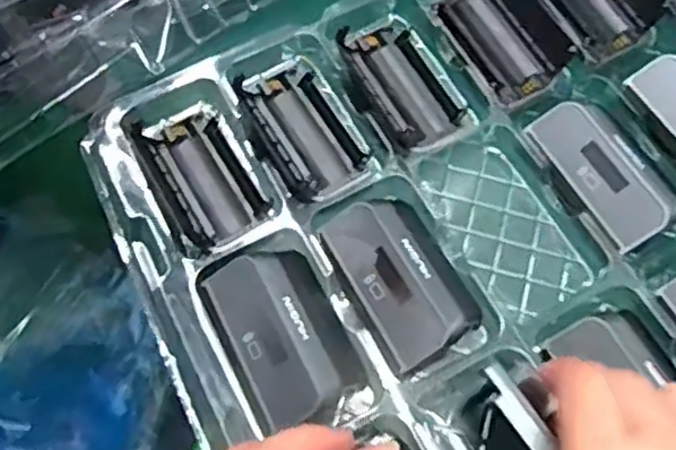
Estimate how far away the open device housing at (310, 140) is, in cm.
38.4
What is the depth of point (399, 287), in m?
0.33
